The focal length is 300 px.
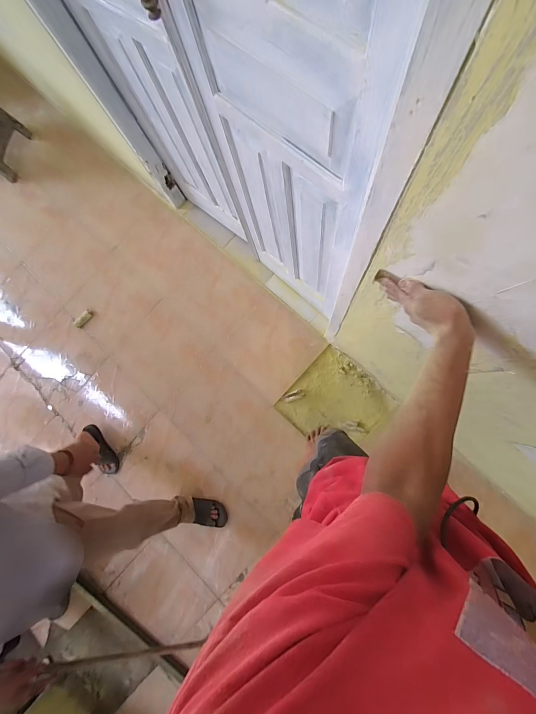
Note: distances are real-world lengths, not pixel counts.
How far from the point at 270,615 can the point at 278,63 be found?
2.132 ft

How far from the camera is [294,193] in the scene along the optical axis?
27.93 inches

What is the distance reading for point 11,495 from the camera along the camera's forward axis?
0.663 metres

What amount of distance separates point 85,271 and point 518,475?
2194mm

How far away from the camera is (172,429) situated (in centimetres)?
144.6

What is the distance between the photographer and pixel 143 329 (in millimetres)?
1502

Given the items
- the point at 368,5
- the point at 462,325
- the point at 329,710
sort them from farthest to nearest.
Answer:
the point at 462,325
the point at 368,5
the point at 329,710

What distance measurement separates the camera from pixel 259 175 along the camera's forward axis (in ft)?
2.504

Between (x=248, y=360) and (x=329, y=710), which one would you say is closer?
(x=329, y=710)

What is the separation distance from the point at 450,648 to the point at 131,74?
4.338 ft

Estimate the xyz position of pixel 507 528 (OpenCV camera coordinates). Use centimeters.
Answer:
(97.5, 69.9, 120.8)

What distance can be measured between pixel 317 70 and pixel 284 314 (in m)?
1.026

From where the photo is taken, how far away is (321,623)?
17.3cm

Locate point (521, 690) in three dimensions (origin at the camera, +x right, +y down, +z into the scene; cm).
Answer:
(14.7, 19.4, 17.2)

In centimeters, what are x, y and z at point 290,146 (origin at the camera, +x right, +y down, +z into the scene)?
(4.4, -40.9, 57.7)

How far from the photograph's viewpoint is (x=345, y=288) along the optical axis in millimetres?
724

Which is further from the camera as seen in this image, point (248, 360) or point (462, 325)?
point (248, 360)

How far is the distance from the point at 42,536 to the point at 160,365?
0.862 metres

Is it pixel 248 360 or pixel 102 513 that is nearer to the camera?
pixel 102 513

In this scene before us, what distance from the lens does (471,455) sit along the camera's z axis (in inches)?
48.35

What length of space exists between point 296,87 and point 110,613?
2080 millimetres

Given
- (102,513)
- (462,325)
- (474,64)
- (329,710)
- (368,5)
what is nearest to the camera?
(329,710)

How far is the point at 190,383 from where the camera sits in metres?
1.461
